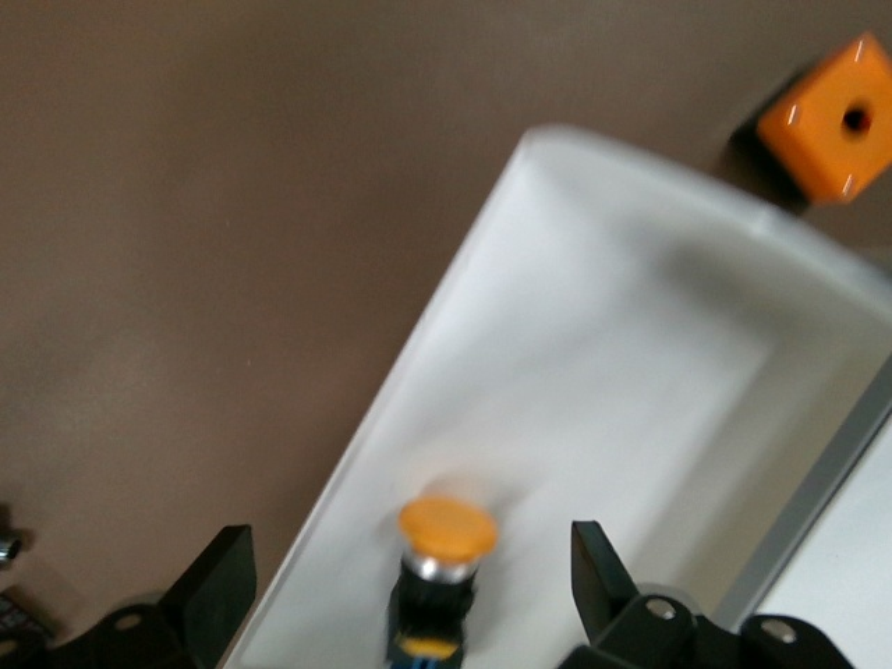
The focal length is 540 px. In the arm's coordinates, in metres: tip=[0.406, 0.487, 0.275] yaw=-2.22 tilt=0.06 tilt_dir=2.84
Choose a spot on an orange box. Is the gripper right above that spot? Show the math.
Orange box: pixel (828, 126)
Going straight down, the gripper lands at: (425, 352)
Gap right in the picture ≈ 0.276 m
Gap up in the picture ≈ 0.164 m
Picture right, in the arm's axes = (cos(yaw), sin(yaw)) = (cos(-2.22), sin(-2.22)) = (-0.605, -0.797)
Picture up, in the arm's axes = (-sin(yaw), cos(yaw)) = (0.797, -0.605)
Move = gap right × picture right + gap up × picture up = 0.276 × (-0.605, -0.797) + 0.164 × (0.797, -0.605) = (-0.036, -0.319) m
Target = tip + move = (0.406, 0.487) + (-0.036, -0.319) = (0.370, 0.168) m
Distance to move = √((-0.036)² + (-0.319)²) = 0.321 m
Lined up (within 0.02 m)? 0.321 ≥ 0.02, so no
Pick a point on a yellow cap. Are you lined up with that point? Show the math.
Yellow cap: pixel (443, 528)
Going straight down, the gripper lands at: (425, 352)
Gap right in the picture ≈ 0.011 m
Gap up in the picture ≈ -0.086 m
Picture right, in the arm's axes = (cos(yaw), sin(yaw)) = (cos(-2.22), sin(-2.22)) = (-0.605, -0.797)
Picture up, in the arm's axes = (-sin(yaw), cos(yaw)) = (0.797, -0.605)
Move = gap right × picture right + gap up × picture up = 0.011 × (-0.605, -0.797) + (-0.086) × (0.797, -0.605) = (-0.075, 0.043) m
Target = tip + move = (0.406, 0.487) + (-0.075, 0.043) = (0.331, 0.530) m
Distance to move = √((-0.075)² + 0.043²) = 0.086 m
Lined up (within 0.02 m)? 0.086 ≥ 0.02, so no
